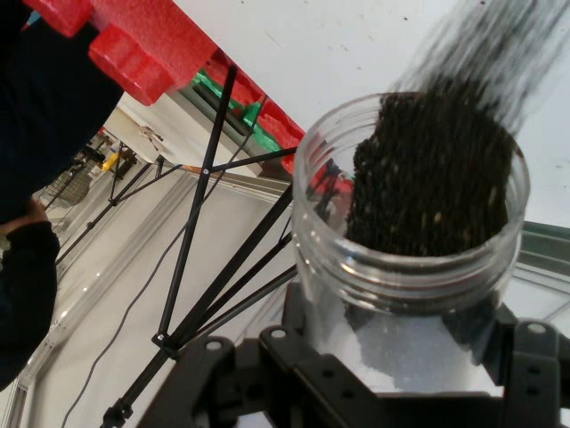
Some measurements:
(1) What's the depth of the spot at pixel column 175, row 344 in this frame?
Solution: About 3.0 feet
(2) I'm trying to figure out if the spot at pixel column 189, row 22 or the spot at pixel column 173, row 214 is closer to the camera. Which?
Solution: The spot at pixel column 189, row 22
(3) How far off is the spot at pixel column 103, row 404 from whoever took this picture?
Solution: About 6.1 feet
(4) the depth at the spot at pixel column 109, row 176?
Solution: About 12.3 feet
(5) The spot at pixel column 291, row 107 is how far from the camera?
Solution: About 2.5 feet
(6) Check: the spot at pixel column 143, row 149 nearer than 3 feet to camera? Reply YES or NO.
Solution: NO
